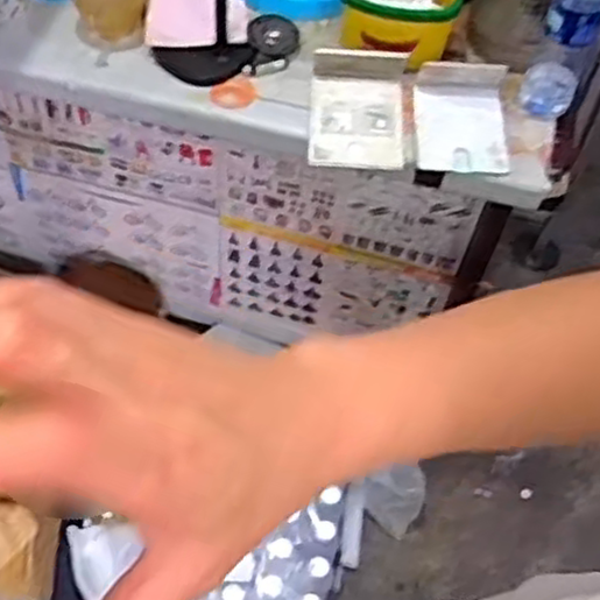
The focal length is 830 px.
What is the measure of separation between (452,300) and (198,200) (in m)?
0.483

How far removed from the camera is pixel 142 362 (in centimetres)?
27.4

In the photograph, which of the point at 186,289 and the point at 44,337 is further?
the point at 186,289

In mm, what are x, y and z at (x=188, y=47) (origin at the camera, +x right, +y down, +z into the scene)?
(-158, -355, 1165)

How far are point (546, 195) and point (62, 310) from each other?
91.1 centimetres

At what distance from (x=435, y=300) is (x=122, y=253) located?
62.8 cm

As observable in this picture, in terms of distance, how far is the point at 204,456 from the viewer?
0.263 meters

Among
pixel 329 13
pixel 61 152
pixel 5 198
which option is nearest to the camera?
pixel 329 13

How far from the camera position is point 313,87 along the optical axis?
3.804ft

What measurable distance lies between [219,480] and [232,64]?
95.9 cm

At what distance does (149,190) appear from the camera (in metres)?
1.492

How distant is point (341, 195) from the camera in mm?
1372

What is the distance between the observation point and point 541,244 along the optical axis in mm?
2047

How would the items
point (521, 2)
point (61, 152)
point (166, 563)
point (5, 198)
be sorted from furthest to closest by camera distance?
point (5, 198), point (61, 152), point (521, 2), point (166, 563)

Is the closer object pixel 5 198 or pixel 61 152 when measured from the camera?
pixel 61 152

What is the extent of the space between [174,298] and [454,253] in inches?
24.98

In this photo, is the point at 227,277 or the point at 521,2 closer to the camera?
the point at 521,2

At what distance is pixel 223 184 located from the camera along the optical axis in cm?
143.2

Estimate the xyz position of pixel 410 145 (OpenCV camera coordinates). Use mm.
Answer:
(141, -199, 1090)

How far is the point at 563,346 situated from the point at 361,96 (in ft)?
2.650

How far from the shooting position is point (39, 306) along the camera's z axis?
25.7 cm

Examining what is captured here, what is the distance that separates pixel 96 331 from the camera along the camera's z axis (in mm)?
270

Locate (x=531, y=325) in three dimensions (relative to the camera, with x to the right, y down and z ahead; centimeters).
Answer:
(10.2, 1.2, 37.7)
